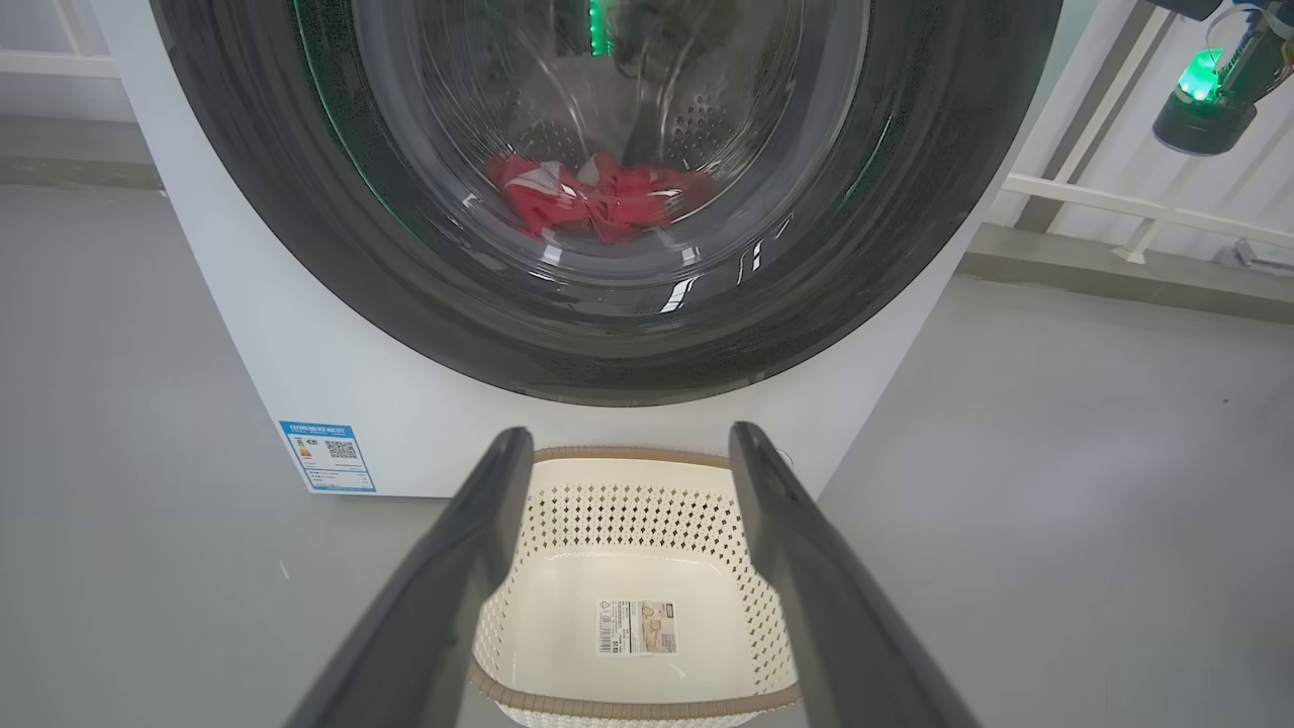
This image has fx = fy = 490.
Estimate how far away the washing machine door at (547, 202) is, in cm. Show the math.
Physical span ≈ 46.1 cm
Endpoints: (251, 202), (976, 202)
Span in pixels = 976 − 251 = 725 px
Distance from the camera = focal length × physical span / span in pixels = 490 × 46.1 / 725 = 31.2 cm
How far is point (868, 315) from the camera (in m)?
0.369
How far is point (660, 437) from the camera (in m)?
0.510
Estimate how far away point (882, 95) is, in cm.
28.7
